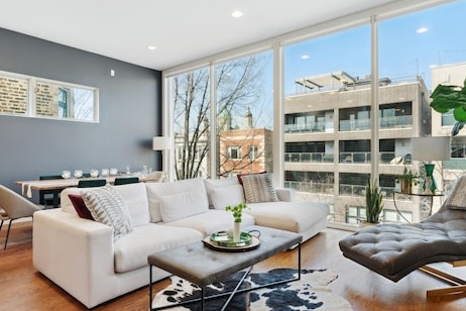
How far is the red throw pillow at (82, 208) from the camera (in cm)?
252.3
